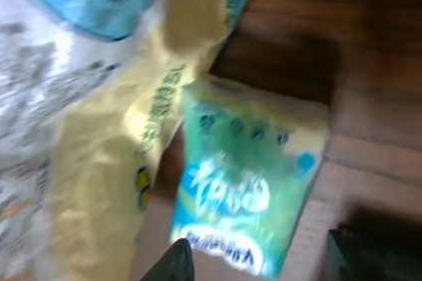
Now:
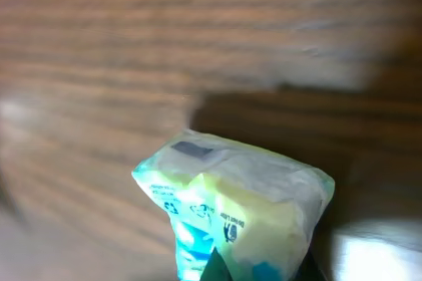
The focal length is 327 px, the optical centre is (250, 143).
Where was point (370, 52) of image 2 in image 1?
out of view
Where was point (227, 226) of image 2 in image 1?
moved
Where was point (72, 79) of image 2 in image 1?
out of view
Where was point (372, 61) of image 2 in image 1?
out of view
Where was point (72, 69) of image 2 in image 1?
out of view
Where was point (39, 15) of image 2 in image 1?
out of view
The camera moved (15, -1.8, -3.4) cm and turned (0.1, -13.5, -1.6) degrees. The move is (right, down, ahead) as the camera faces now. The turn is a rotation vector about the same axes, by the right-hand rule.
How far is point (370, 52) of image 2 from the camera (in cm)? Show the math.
Same point in image 1: out of view, so can't triangulate
Estimated depth ≈ 7.2 cm
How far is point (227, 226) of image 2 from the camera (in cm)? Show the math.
Same point in image 1: it moved, so can't triangulate
Estimated depth ≈ 7.6 cm
